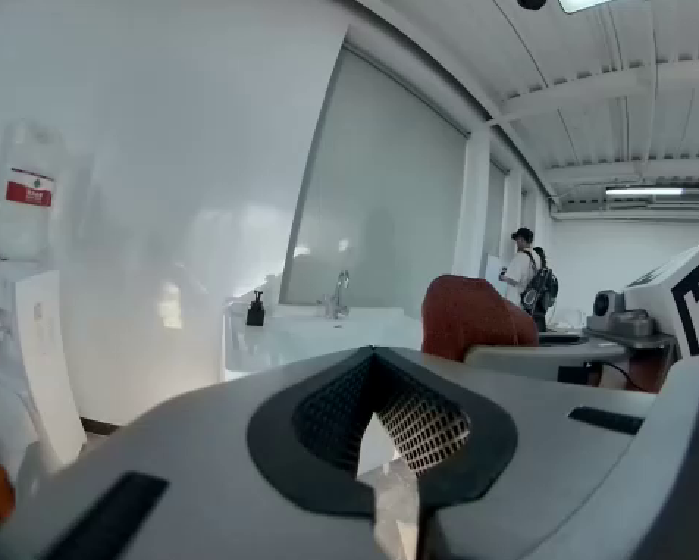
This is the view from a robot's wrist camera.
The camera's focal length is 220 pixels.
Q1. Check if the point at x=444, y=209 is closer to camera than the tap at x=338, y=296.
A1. No.

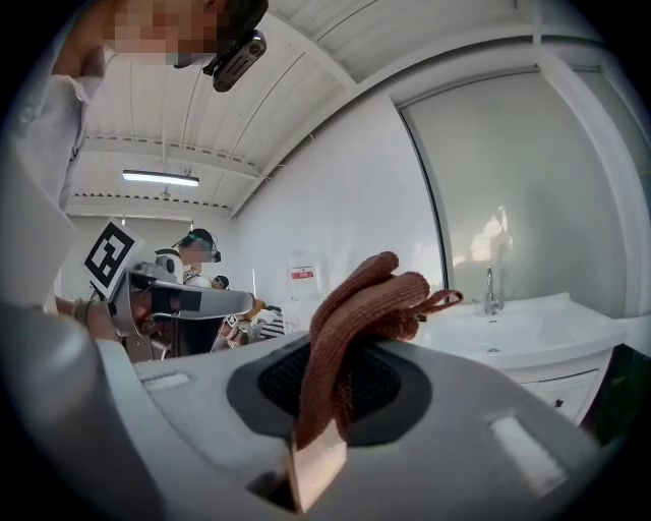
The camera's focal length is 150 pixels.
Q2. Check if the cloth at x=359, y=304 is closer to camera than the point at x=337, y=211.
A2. Yes.

